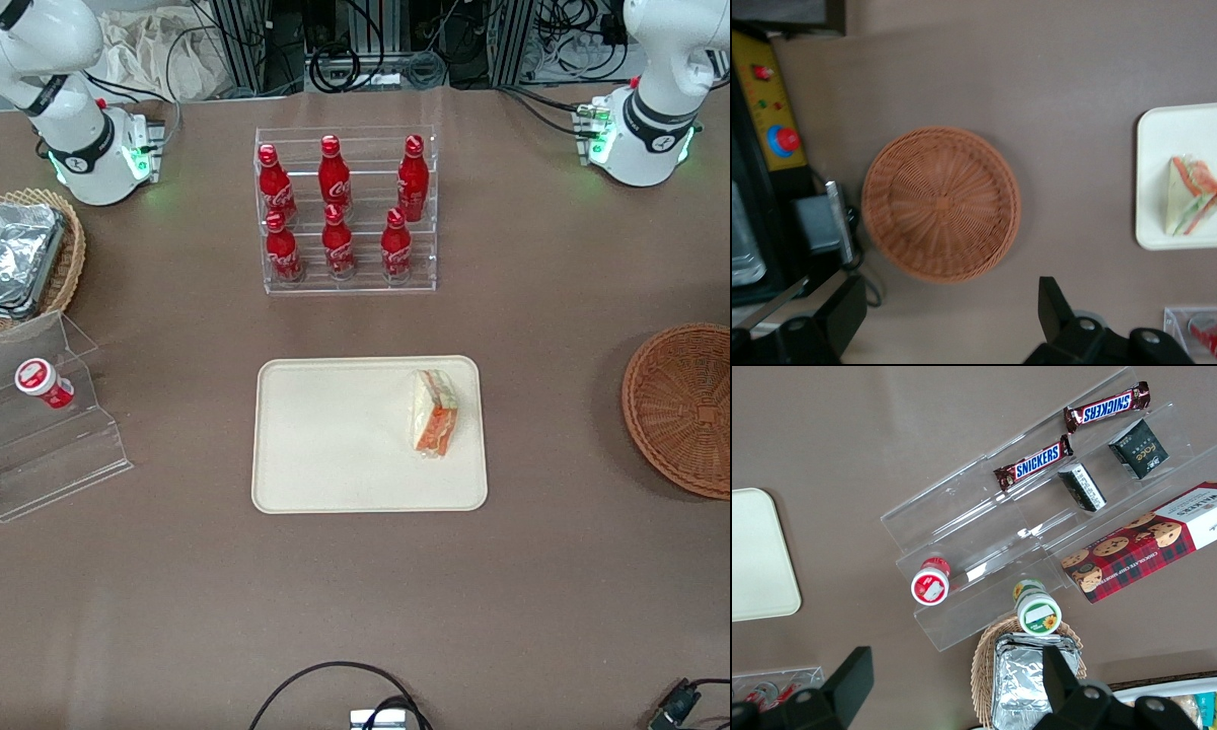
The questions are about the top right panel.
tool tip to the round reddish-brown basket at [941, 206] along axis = 16.1in
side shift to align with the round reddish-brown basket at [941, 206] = 2.2in to the left
